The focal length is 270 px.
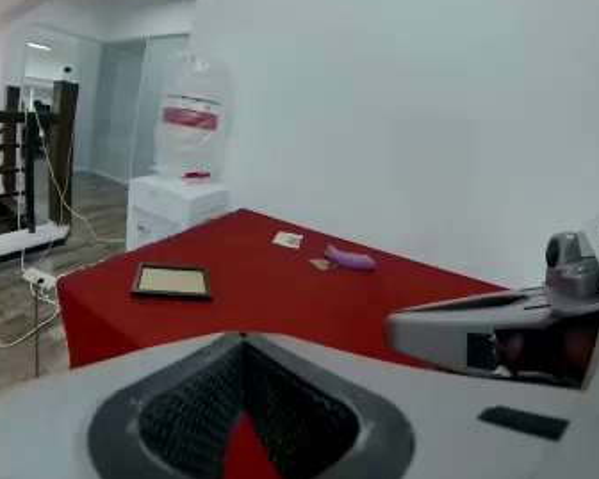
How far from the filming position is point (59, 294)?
1.244ft

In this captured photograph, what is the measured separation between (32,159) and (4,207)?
1069mm

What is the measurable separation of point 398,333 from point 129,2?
5178 millimetres

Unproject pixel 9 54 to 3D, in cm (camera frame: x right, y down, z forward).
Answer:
(-370.4, -239.1, 171.8)

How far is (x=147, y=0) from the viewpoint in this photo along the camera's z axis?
2691 millimetres

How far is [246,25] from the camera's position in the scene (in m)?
0.90

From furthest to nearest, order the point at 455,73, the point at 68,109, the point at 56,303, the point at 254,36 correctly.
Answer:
the point at 68,109 → the point at 56,303 → the point at 254,36 → the point at 455,73

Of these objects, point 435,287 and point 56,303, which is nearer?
point 435,287

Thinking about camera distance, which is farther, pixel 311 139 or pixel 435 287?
pixel 311 139

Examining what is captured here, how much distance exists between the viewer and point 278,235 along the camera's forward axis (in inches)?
35.95

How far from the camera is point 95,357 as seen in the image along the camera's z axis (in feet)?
1.28

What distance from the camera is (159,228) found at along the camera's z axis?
86.5 centimetres

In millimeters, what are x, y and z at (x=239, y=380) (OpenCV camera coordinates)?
(-23, 59, 105)

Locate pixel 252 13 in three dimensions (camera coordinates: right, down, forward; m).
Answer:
(-0.156, -0.941, 0.879)

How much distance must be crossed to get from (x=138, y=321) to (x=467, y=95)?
1.14m

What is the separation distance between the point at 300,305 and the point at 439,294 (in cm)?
45.9

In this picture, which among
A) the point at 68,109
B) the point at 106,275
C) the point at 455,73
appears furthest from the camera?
the point at 68,109

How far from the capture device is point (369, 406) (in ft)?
0.22

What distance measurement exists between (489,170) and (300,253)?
2.350 ft

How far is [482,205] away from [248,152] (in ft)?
2.96

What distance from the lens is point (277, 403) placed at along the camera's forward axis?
0.09 meters

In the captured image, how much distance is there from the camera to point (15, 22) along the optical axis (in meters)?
1.55

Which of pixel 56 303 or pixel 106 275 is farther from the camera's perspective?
pixel 56 303
